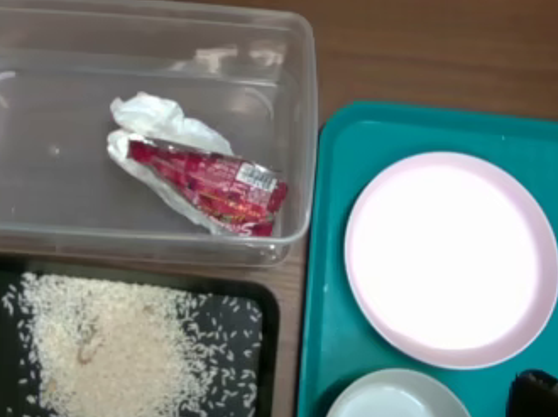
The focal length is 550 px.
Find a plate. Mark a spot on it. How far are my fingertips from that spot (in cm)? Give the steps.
Where the fingertips would meet: pixel (242, 391), depth ≈ 9.5 cm
Plate: pixel (450, 247), depth ≈ 48.6 cm
Forward = object depth − fingertip depth = 48.6 − 9.5 = 39.1 cm
Right of the fingertips ≈ 18.1 cm
Down from the fingertips ≈ 1.0 cm
Total distance = √(forward² + right² + down²) = √(39.1² + 18.1² + 1.0²) = 43.1 cm
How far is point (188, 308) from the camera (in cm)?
46.6
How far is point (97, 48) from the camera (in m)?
0.483
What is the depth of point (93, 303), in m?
0.462
